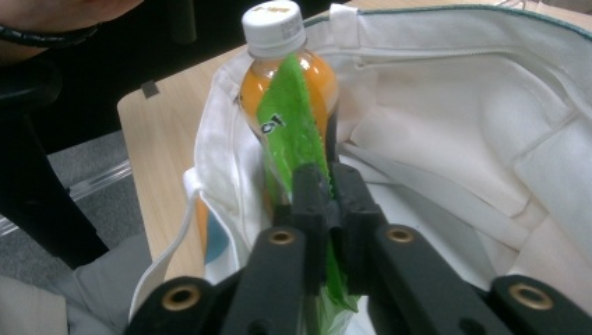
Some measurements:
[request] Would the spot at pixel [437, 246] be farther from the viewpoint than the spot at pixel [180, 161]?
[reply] no
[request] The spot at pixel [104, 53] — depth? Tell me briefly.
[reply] Estimated at 102.1 cm.
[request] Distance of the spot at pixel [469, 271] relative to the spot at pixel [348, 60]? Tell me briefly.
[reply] Roughly 17.7 cm in a straight line.
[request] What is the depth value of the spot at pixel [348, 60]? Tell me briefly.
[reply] Roughly 24.0 cm.
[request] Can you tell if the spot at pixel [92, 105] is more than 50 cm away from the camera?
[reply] yes
